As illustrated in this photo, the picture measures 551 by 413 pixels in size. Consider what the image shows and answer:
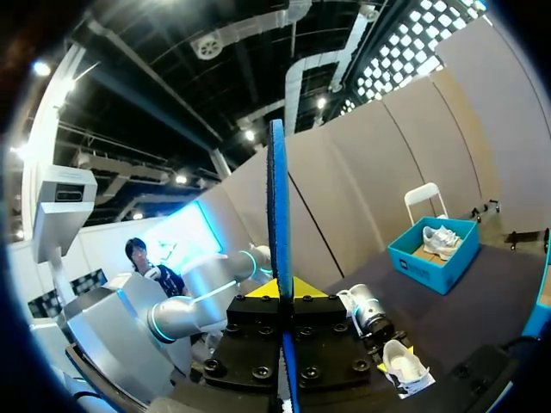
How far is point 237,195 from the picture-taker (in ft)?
6.595

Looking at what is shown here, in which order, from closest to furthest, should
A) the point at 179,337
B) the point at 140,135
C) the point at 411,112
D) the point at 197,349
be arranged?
the point at 179,337 → the point at 197,349 → the point at 411,112 → the point at 140,135

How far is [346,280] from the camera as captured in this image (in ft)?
3.158

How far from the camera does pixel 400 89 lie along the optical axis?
4.740 feet

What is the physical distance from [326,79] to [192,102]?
150.81 inches

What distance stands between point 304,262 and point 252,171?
1101 millimetres

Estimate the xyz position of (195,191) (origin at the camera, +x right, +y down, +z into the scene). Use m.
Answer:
(-2.975, -0.653, 5.324)

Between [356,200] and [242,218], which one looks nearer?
[356,200]

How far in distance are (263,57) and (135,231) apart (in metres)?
4.632

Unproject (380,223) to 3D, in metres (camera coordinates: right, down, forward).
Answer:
(1.085, 0.137, 1.935)

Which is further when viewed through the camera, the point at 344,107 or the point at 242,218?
the point at 344,107

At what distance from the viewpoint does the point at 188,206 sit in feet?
6.168

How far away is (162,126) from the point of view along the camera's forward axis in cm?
334.6

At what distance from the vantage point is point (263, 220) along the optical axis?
195.2 centimetres

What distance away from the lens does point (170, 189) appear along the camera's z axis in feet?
16.313

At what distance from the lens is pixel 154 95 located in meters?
2.506

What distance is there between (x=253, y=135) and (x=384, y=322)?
18.913 ft
